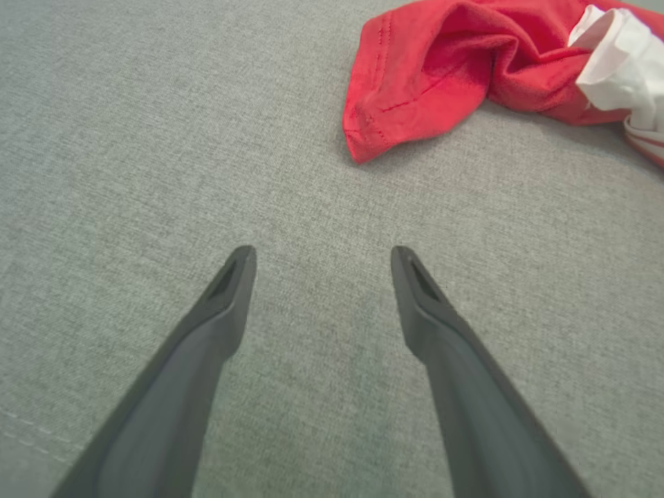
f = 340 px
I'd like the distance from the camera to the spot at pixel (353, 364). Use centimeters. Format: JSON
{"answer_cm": 11.8}
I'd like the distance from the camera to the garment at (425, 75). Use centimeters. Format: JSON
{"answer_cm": 16.4}
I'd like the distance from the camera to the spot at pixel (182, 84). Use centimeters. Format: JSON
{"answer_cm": 15.9}
